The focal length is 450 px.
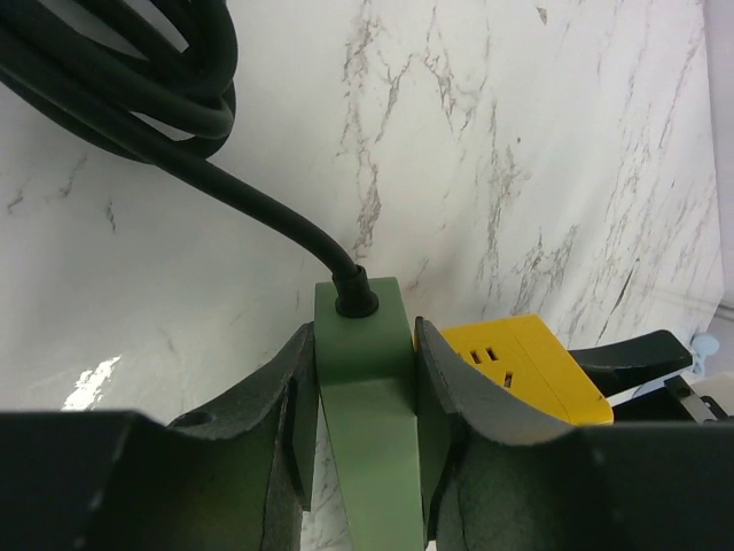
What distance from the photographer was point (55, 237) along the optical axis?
11.9 cm

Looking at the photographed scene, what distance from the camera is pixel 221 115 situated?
113mm

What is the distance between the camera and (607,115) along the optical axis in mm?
307

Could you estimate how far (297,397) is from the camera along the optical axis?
0.10m

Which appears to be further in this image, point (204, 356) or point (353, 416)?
point (204, 356)

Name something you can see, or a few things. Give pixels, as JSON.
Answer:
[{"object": "black cord", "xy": [150, 93]}]

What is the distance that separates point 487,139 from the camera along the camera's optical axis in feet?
0.75

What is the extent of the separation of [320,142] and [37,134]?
0.279ft

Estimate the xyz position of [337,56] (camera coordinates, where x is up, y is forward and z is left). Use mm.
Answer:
(78, 159, 13)

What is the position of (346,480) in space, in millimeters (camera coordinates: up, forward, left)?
(-72, 159, 9)

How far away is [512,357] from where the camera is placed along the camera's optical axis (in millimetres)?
165

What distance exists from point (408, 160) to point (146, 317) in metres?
0.12

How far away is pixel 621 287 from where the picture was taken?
42.8cm

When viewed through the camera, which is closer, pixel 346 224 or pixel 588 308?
pixel 346 224

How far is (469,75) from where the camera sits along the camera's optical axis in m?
0.21

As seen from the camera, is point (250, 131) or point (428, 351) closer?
point (428, 351)

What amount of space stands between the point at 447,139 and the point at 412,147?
0.02 m
